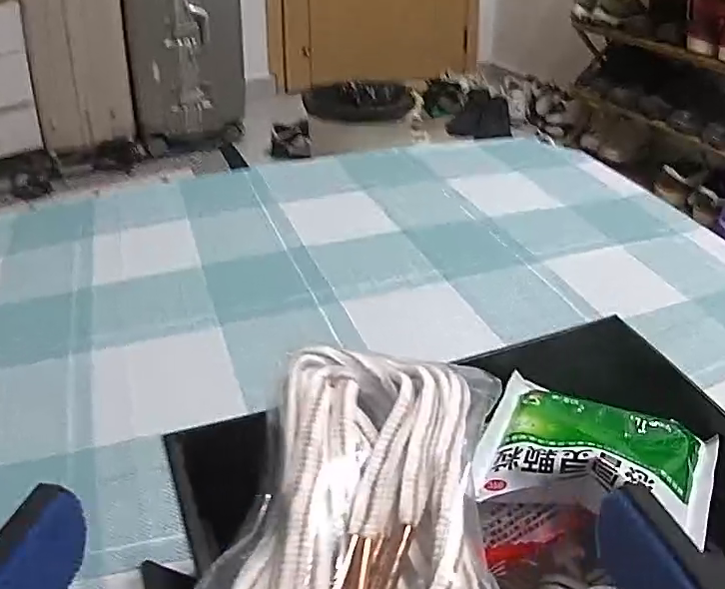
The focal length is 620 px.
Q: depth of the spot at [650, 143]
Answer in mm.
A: 1693 mm
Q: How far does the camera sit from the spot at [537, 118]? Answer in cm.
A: 196.8 cm
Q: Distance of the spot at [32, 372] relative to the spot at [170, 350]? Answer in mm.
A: 81 mm
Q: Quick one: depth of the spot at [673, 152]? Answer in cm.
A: 158.1 cm
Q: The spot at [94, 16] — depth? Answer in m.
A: 1.510 m
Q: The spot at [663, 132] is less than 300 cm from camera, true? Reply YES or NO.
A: YES
